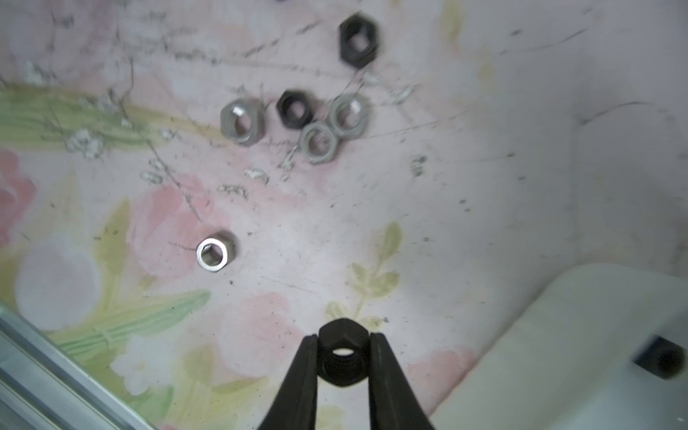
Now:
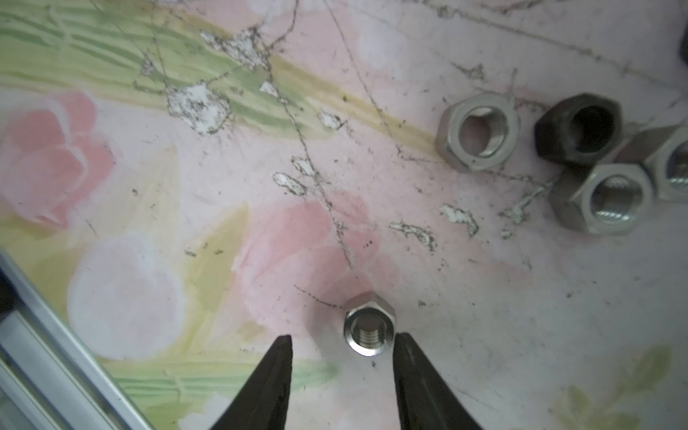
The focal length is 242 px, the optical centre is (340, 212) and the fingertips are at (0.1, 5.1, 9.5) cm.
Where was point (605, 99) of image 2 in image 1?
[294, 91]
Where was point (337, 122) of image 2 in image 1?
[170, 134]
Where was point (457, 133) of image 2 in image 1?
[228, 126]
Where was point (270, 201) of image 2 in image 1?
[141, 191]
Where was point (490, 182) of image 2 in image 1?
[267, 149]
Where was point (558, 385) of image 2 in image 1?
[345, 265]
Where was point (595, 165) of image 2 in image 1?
[304, 126]
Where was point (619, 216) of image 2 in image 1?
[325, 153]
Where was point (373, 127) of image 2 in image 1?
[192, 132]
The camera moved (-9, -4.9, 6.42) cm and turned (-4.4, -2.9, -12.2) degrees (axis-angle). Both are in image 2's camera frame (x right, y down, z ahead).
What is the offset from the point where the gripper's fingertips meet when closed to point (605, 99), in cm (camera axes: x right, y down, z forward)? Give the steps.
Same point in image 1: (294, 91)
Lens distortion: small
Corrected for the turn = (294, 91) rotated by (4.4, 2.9, 12.2) degrees = (334, 62)
Disparity in x = 334 - 605 = -271 px
Pixels from centre = 334 - 340 = -6 px
Depth = (focal length · move right - pixels from centre · move ahead) / disparity = (242 · (-9) - (-6) · 6.42) / (-271) = (-2178 - (-38.52)) / (-271) = -2139.48 / (-271) = 7.9 cm
Right of the camera ≈ 8.7 cm
Down from the camera ≈ -3.4 cm
Offset = (right, down, depth) - fingertips = (8.7, -3.4, 7.9) - (0.1, 5.1, 9.5) = (8.6, -8.5, -1.6) cm
Between the fingers? no
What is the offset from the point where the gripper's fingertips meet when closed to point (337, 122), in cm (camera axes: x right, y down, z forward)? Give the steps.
Same point in image 1: (170, 134)
Lens distortion: small
Corrected for the turn = (170, 134) rotated by (4.4, 2.9, 12.2) degrees = (204, 83)
Disparity in x = 204 - 337 = -133 px
Pixels from centre = 204 - 340 = -136 px
Depth = (focal length · move right - pixels from centre · move ahead) / disparity = (242 · (-9) - (-136) · 6.42) / (-133) = (-2178 - (-873.12)) / (-133) = -1304.88 / (-133) = 9.8 cm
Right of the camera ≈ -0.1 cm
Down from the camera ≈ -3.4 cm
Offset = (right, down, depth) - fingertips = (-0.1, -3.4, 9.8) - (0.1, 5.1, 9.5) = (-0.2, -8.5, 0.3) cm
Between the fingers? no
